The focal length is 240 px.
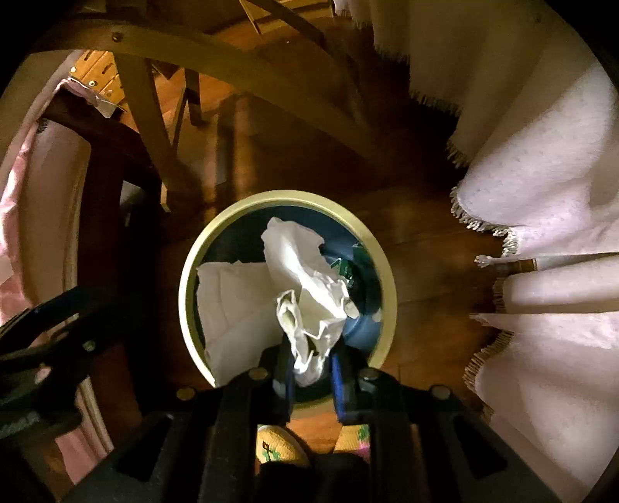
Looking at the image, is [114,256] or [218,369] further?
[114,256]

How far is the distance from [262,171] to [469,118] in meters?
0.440

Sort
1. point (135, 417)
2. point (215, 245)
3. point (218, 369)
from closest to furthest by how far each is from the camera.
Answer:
point (218, 369), point (215, 245), point (135, 417)

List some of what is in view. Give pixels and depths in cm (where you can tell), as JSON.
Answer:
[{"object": "fringed pale pink curtain", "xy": [542, 232]}, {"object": "crumpled white tissue", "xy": [306, 279], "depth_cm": 10.1}, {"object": "bin", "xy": [194, 252], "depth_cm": 24.7}]

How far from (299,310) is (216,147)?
61.8 centimetres

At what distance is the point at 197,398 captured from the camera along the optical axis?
64 millimetres

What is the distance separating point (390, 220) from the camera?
1.379 ft

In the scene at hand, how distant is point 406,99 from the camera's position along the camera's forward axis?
426 mm

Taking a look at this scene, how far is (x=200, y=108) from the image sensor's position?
23.01 inches

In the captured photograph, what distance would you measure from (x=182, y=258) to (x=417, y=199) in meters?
0.563

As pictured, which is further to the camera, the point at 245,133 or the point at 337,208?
the point at 245,133

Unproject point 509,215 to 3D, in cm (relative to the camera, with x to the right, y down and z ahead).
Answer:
(27.6, -7.1, 23.7)

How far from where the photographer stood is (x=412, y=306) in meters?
0.400

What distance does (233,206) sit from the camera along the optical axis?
0.242m

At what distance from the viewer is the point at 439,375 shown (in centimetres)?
38.2

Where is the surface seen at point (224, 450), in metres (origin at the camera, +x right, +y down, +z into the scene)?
(-0.021, 0.046, 0.043)

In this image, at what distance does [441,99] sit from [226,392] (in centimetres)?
59.0

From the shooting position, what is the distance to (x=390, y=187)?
0.426m
